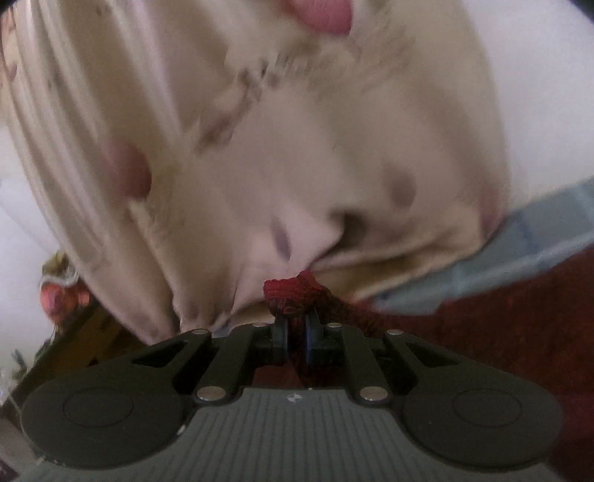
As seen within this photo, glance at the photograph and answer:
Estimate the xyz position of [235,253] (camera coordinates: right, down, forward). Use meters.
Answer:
(-0.117, 0.015, 0.550)

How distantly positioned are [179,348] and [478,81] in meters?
0.356

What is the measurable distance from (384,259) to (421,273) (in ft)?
0.233

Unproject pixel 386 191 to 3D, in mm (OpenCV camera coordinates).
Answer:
(128, -74, 362)

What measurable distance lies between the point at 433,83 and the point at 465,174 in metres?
0.123

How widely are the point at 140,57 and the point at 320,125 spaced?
0.376 m

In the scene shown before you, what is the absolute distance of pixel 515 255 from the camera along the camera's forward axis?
0.247m

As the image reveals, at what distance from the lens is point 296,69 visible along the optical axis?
0.901ft

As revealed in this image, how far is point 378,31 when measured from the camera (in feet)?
0.798

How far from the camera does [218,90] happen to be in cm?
37.5

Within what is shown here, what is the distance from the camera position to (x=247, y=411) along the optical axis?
0.168 feet

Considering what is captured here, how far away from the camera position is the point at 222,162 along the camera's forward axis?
0.466m

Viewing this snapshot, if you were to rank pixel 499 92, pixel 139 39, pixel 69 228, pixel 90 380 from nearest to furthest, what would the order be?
pixel 90 380 < pixel 499 92 < pixel 139 39 < pixel 69 228

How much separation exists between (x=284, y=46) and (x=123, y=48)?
35.8 centimetres

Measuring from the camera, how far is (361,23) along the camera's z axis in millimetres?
247

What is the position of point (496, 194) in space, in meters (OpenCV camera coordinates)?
(0.254, -0.064, 0.274)

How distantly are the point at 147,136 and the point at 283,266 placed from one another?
1.132ft

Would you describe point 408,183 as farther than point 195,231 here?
No

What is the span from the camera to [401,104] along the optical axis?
11.62 inches

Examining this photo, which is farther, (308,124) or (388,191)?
(388,191)

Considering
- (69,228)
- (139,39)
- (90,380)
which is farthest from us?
(69,228)

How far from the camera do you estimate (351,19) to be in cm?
24.9

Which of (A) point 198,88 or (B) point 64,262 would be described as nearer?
(A) point 198,88
